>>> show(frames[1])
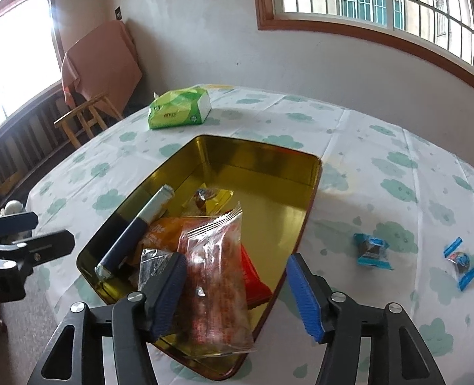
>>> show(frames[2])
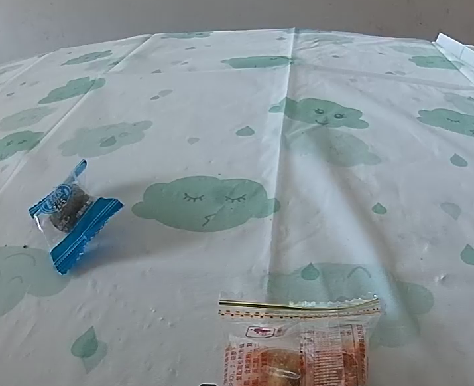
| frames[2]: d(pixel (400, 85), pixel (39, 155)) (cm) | 28.8 |
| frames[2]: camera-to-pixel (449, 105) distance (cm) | 29.4 |
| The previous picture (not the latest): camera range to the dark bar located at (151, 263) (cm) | 12.9 |
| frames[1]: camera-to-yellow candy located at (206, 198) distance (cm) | 22.8 |
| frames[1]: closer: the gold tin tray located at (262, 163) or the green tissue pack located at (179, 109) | gold tin tray |
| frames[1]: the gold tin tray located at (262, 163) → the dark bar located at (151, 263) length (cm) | 19.1 |
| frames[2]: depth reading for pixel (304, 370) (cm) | 10.7 |
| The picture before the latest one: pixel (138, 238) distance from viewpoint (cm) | 17.2 |
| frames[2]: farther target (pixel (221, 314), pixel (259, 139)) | pixel (259, 139) |
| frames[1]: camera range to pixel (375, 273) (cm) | 16.3 |
